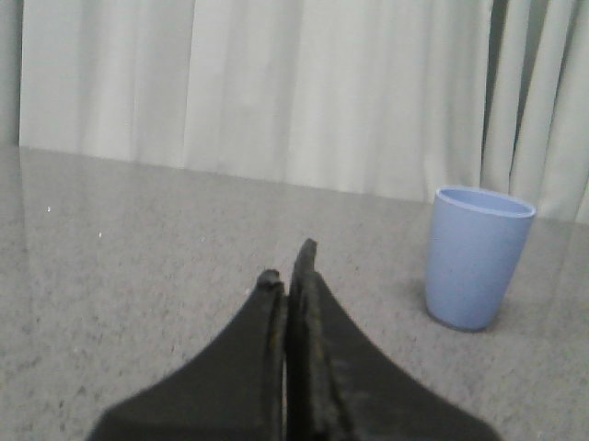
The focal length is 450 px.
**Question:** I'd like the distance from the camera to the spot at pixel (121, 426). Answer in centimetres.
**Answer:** About 5.5 centimetres from the camera.

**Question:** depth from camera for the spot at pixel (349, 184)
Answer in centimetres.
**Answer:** The camera is 80.2 centimetres from the spot at pixel (349, 184).

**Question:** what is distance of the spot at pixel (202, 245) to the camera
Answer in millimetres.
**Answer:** Estimated at 486 millimetres.

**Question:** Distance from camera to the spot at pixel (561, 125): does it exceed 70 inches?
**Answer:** no

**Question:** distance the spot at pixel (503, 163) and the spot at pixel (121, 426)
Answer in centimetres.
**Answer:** Roughly 82.0 centimetres in a straight line.

